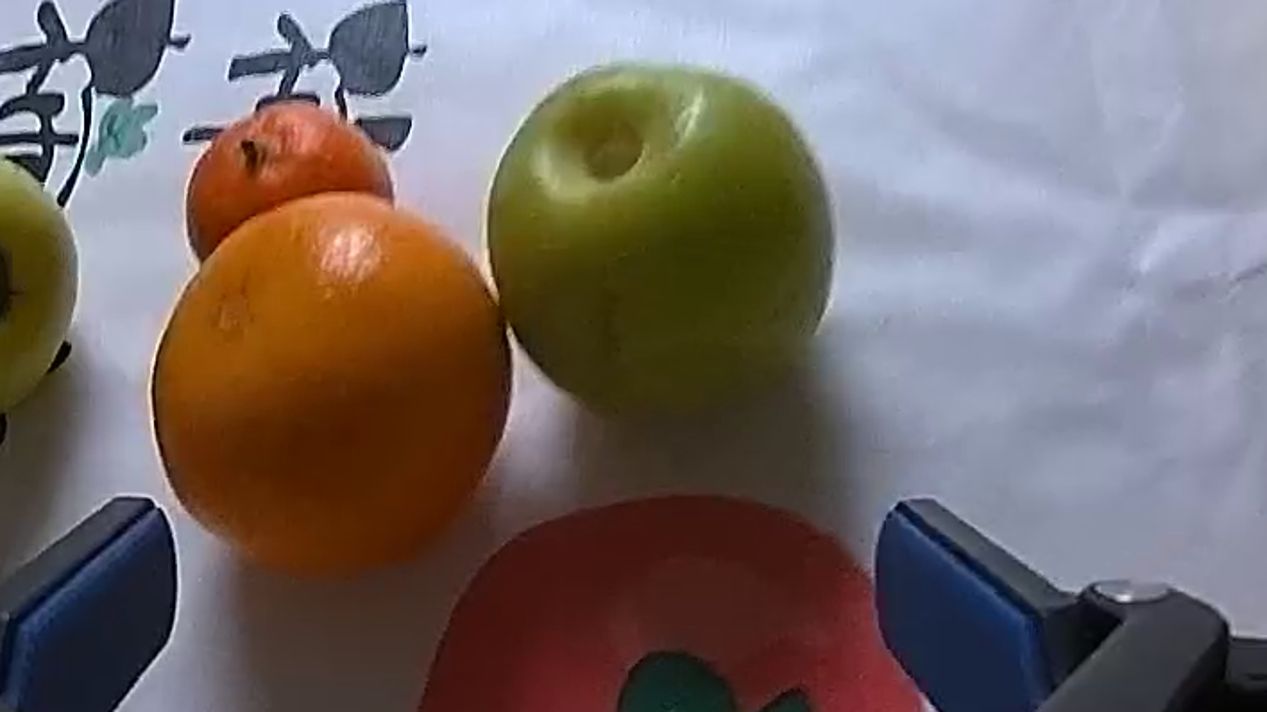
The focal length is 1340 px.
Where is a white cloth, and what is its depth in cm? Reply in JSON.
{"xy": [1037, 215], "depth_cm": 21.5}
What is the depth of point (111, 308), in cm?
26.0
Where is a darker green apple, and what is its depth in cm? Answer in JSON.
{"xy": [659, 233], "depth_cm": 18.5}
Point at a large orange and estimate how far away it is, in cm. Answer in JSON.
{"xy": [330, 381], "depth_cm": 18.7}
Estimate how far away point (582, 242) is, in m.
0.187
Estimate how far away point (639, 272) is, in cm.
18.6
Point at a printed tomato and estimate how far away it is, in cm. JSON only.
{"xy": [659, 696], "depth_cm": 18.5}
